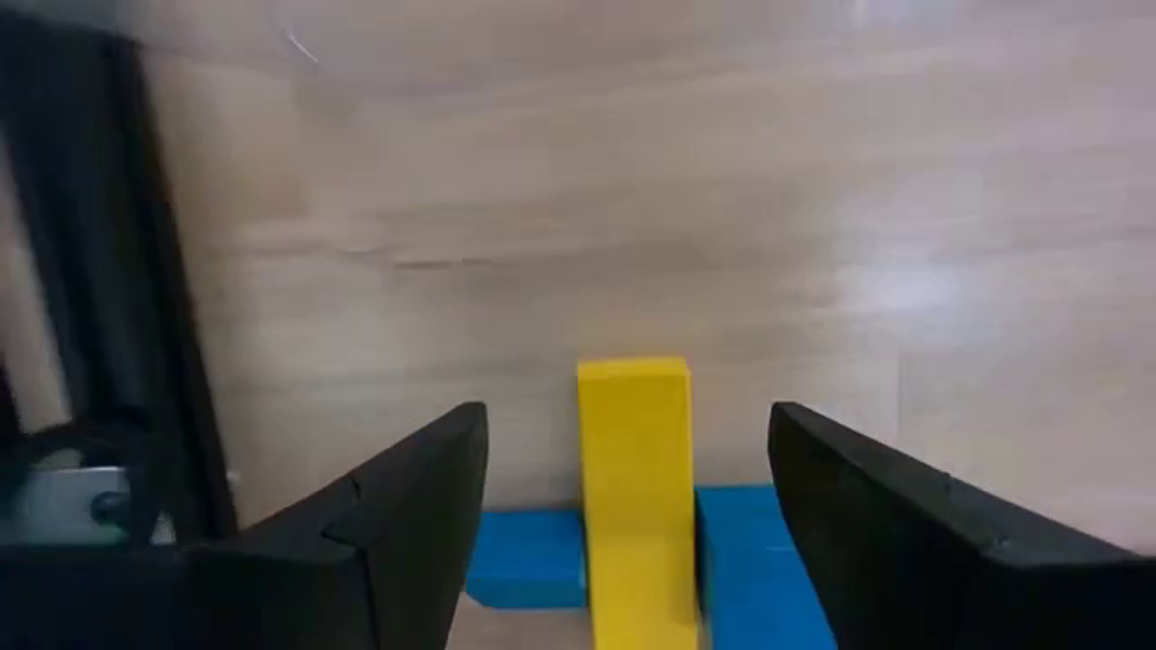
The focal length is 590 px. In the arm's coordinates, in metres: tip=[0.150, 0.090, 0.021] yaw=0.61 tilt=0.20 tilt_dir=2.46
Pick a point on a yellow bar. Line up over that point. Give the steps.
Yellow bar: pixel (633, 477)
Going straight down, the gripper lands at: (633, 406)
Gap right in the picture ≈ 0.000 m
Gap up in the picture ≈ -0.016 m
Picture right, in the arm's axes = (cos(yaw), sin(yaw)) = (cos(0.61), sin(0.61)) = (0.820, 0.573)
Picture up, in the arm's axes = (-sin(yaw), cos(yaw)) = (-0.573, 0.820)
Move = gap right · picture right + gap up · picture up = 0.000 · (0.820, 0.573) + (-0.016) · (-0.573, 0.820) = (0.009, -0.013) m
Target = tip + move = (0.150, 0.090) + (0.009, -0.013) = (0.159, 0.077) m
Distance to move = √(0.009² + (-0.013)²) = 0.016 m
Lined up already (within 0.02 m)? 0.016 < 0.02, so yes
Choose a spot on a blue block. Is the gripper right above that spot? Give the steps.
Blue block: pixel (759, 576)
Going straight down, the gripper lands at: (633, 406)
Gap right in the picture ≈ 0.025 m
Gap up in the picture ≈ -0.031 m
Picture right, in the arm's axes = (cos(yaw), sin(yaw)) = (cos(0.61), sin(0.61)) = (0.820, 0.573)
Picture up, in the arm's axes = (-sin(yaw), cos(yaw)) = (-0.573, 0.820)
Move = gap right · picture right + gap up · picture up = 0.025 · (0.820, 0.573) + (-0.031) · (-0.573, 0.820) = (0.038, -0.011) m
Target = tip + move = (0.150, 0.090) + (0.038, -0.011) = (0.188, 0.079) m
Distance to move = √(0.038² + (-0.011)²) = 0.040 m
Lined up (within 0.02 m)? 0.040 ≥ 0.02, so no
